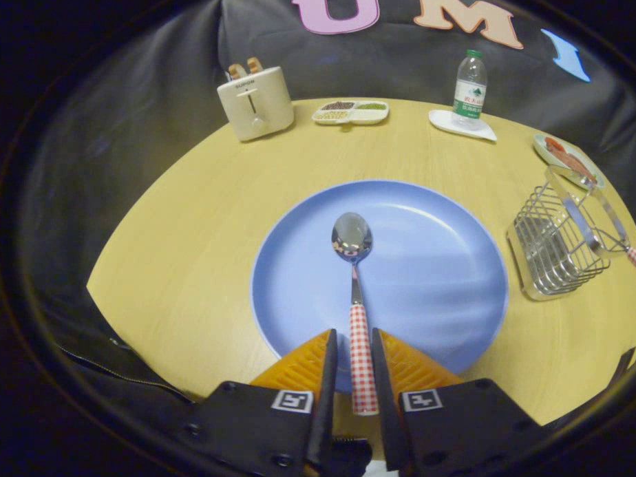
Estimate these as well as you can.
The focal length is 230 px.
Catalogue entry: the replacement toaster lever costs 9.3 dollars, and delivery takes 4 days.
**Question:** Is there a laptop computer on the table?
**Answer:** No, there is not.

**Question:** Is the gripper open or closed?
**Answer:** Nearly closed, with a narrow gap.

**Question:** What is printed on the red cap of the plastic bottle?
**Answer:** The bottle's cap is green, not red.

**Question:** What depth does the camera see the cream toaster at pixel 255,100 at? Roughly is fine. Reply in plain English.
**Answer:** 0.34 m or so.

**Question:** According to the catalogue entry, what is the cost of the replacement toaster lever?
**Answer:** The replacement toaster lever costs 9.3 dollars.

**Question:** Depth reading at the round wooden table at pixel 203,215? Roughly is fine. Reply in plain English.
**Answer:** Depth: 0.28 m.

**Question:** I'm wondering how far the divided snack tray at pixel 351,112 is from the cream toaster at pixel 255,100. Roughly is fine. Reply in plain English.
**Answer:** About 0.20 m apart.

